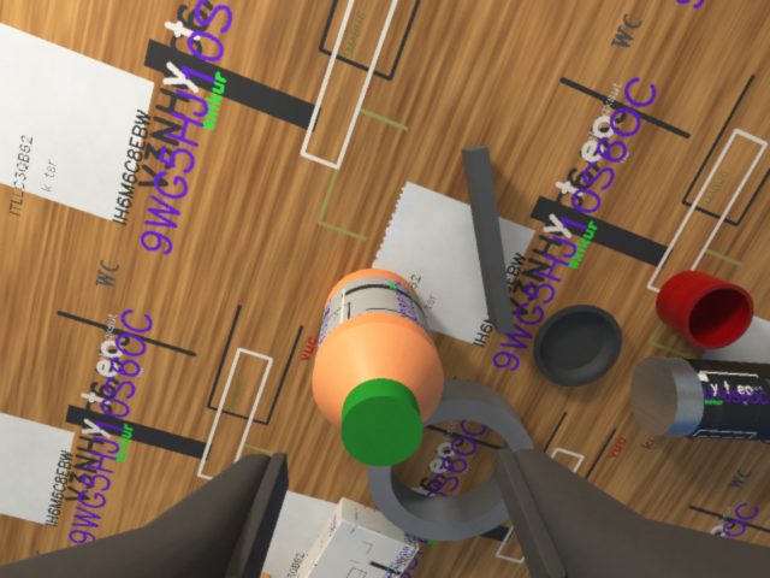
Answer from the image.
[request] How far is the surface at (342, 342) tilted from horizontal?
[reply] ~58°
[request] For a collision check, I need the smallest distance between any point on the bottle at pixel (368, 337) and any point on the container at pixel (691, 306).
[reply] ~140 millimeters
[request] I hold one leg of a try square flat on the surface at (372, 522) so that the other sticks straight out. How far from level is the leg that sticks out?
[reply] ~0°
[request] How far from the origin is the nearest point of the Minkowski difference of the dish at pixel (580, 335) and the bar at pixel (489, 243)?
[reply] ~20 millimeters
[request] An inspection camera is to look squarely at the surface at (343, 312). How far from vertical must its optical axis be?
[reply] ~90°
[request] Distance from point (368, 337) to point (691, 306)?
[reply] ~184 millimeters
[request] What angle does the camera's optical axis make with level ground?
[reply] ~71°
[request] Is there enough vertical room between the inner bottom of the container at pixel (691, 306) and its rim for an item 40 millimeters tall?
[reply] no
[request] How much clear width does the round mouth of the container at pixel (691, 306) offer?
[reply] ~34 millimeters
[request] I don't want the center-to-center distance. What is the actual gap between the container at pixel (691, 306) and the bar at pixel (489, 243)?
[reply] ~91 millimeters
